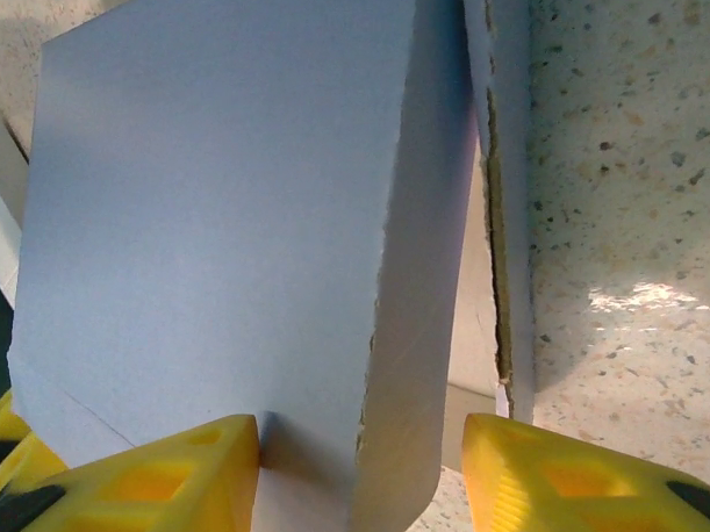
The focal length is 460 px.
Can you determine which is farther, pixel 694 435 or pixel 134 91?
pixel 134 91

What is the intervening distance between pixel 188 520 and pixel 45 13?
28.7 cm

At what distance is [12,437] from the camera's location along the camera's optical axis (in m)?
0.241

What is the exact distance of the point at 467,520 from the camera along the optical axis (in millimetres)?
190

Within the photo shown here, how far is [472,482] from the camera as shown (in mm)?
87

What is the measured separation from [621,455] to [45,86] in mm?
229

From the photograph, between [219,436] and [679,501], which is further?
[219,436]

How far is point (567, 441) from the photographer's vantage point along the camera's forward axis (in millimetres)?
75

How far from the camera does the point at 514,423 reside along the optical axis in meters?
0.083

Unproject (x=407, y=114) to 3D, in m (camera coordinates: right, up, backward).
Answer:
(0.009, 0.026, -0.079)

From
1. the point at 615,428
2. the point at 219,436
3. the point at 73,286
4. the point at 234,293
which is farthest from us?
the point at 73,286

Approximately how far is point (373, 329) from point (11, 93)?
1.223 ft

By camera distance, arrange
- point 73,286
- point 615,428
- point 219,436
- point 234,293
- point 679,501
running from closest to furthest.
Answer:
point 679,501, point 219,436, point 234,293, point 615,428, point 73,286

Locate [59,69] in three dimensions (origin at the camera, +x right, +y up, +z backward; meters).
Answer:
(-0.115, 0.077, -0.176)

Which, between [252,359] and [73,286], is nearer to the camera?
[252,359]

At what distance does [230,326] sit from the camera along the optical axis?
10.3cm

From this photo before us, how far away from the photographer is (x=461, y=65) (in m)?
0.088

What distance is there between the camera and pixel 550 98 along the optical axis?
0.106 meters

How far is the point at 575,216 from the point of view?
11.3 cm

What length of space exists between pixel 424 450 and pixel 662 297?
6.8 cm

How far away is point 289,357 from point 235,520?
3.0 centimetres

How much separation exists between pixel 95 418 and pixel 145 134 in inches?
3.66

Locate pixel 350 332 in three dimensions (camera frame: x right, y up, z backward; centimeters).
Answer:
(-0.1, -1.2, -8.2)
